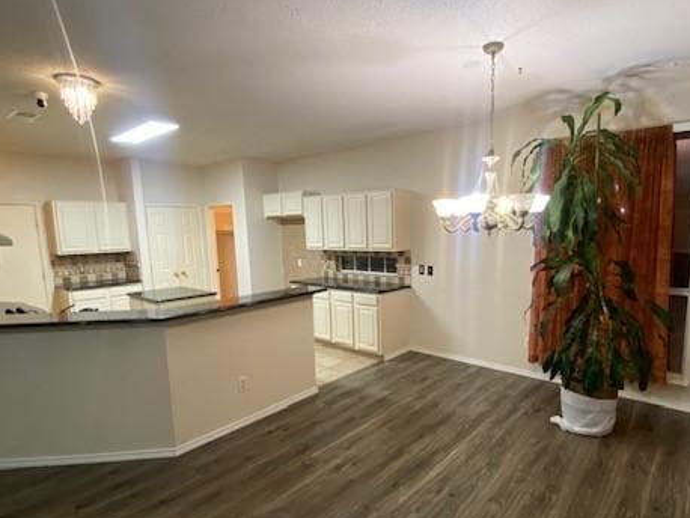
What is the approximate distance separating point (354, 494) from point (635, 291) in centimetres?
262

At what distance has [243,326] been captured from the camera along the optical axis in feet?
10.7

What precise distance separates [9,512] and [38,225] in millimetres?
4408

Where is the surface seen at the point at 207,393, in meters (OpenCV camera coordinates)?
(-1.01, 1.02, 3.07)

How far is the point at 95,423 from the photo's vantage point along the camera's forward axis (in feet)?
9.47

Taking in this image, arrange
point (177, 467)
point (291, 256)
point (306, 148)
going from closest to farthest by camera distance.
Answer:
point (177, 467)
point (306, 148)
point (291, 256)

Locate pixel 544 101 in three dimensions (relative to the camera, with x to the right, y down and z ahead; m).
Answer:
(1.85, -1.43, 3.59)

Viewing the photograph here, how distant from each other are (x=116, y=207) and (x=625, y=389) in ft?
22.5

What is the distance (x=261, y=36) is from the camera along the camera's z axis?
7.98 ft

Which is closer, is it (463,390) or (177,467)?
(177,467)

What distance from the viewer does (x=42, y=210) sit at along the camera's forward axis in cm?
585

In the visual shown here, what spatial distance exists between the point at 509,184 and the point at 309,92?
83.7 inches

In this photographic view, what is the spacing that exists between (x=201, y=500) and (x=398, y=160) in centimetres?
392

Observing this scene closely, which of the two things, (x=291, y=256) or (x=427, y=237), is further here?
(x=291, y=256)

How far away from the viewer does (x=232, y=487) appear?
8.07 ft

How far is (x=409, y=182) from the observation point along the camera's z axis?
15.7 feet

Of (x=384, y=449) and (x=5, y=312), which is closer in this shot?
(x=384, y=449)

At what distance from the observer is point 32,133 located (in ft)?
15.5

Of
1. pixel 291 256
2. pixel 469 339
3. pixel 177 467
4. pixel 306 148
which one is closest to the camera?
pixel 177 467

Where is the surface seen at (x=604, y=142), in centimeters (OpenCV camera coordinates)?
(185, -82, 270)

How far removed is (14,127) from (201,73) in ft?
8.87

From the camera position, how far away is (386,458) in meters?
2.65

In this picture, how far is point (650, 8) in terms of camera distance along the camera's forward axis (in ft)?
6.59
